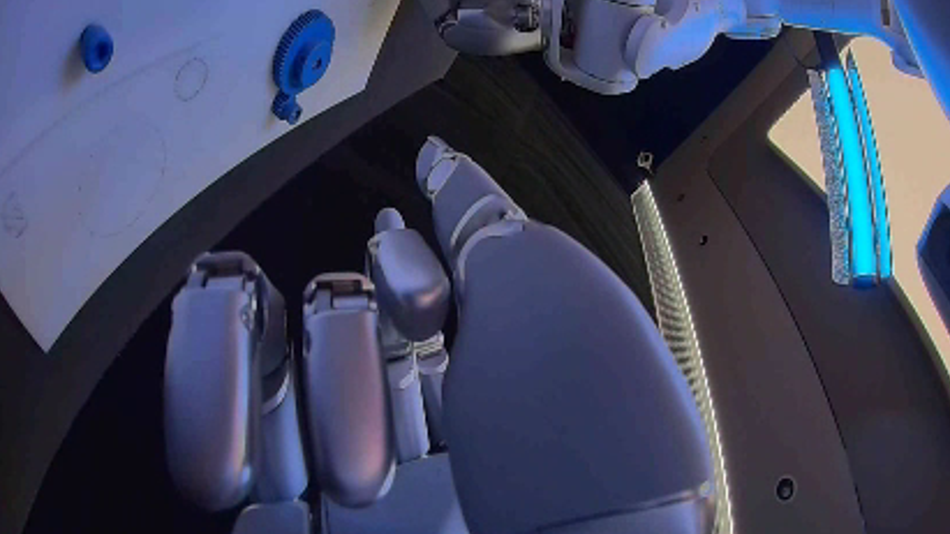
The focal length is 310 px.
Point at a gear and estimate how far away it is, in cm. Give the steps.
Pixel: (301, 52)
Edges: (292, 96), (314, 10)
Size in the image = sqrt((314 - 292)**2 + (96 - 10)**2) = 89 px
True size ~ 5.7 cm
Depth = focal length * true size / size in the image = 310 * 5.7 / 89 = 19.9 cm
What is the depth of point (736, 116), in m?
2.005
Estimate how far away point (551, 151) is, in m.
2.001
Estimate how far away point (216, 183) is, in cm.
20.6
